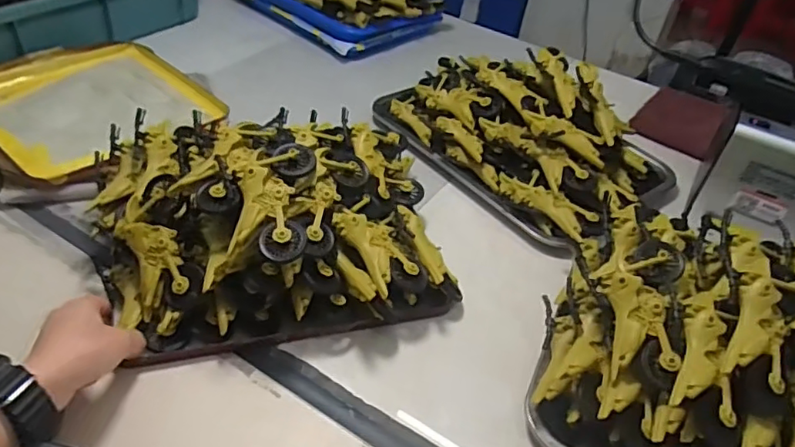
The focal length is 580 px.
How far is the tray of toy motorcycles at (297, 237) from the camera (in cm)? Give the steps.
Endpoints: (93, 260), (444, 260)
Real size ≈ 32.8 cm
Size in the image = 444 - 93 = 351 px
Distance = focal length · real size / size in the image = 580 · 32.8 / 351 = 54.2 cm
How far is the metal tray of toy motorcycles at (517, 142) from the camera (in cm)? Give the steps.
Endpoints: (374, 102), (674, 181)
Real size ≈ 39.0 cm
Size in the image = √((674 - 374)² + (181 - 102)²) = 310 px
Distance = focal length · real size / size in the image = 580 · 39.0 / 310 = 73.0 cm
